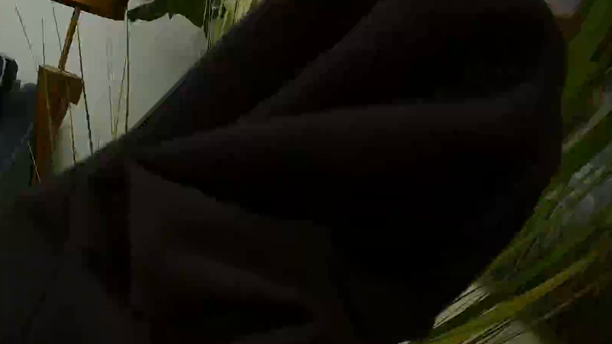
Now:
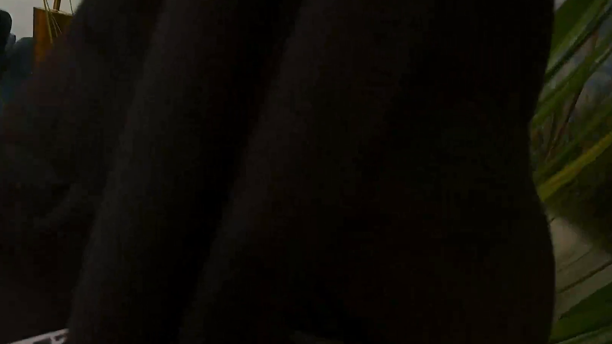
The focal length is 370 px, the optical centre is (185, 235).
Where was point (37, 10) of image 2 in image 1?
[41, 69]
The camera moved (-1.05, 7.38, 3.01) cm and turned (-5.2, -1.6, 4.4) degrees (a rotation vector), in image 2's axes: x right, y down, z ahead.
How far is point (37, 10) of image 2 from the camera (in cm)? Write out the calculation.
Match in image 1: (41, 69)
Lens distortion: too large to triangulate
Estimated depth ≈ 82.8 cm
